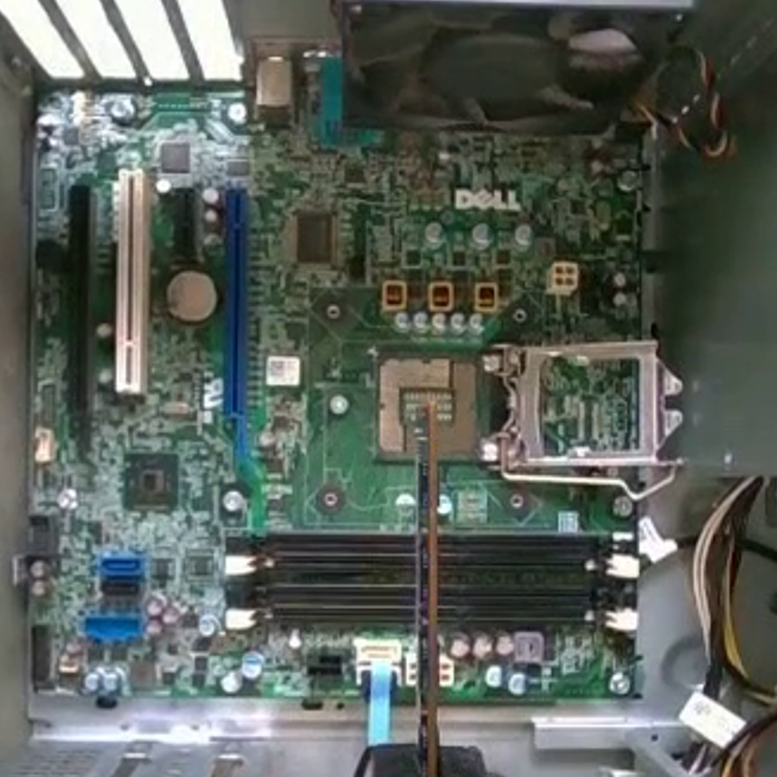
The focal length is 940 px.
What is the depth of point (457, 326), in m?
0.371
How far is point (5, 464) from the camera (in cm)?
35.4
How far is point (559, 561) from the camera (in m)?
0.376
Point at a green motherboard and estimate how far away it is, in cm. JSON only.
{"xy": [343, 279], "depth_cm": 37.8}
